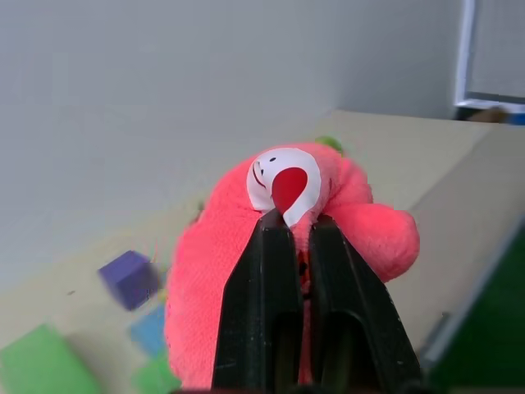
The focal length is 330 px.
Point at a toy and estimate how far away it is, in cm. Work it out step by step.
Location: (130, 277)
Endpoints: (118, 258), (145, 300)
Apparent span = √((145 − 118)² + (300 − 258)²) = 50 px
True span ≈ 6.0 cm
Depth = focal length × true span / apparent span = 330 × 6.0 / 50 = 39.6 cm
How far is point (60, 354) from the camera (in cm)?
27.4
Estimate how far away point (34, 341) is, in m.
0.283
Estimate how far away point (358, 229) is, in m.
0.095
